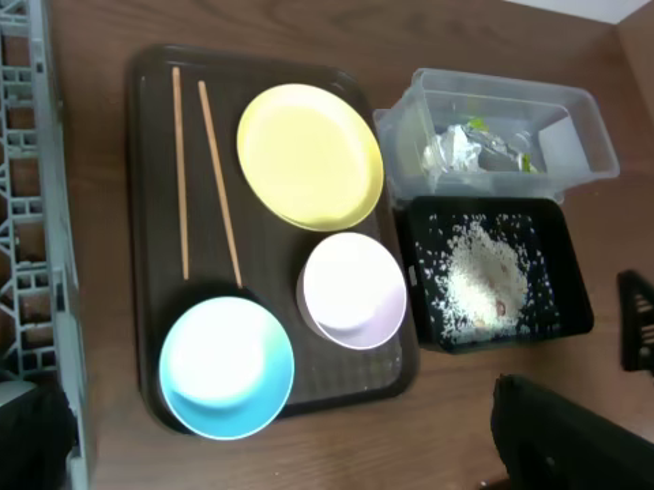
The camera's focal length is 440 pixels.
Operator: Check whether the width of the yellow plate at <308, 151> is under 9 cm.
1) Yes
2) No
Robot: 2
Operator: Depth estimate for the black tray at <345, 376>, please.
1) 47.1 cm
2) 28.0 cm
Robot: 1
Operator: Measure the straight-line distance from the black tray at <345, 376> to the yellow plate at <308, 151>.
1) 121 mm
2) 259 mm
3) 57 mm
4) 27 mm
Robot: 2
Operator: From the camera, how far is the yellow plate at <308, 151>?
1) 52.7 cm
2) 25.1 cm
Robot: 1
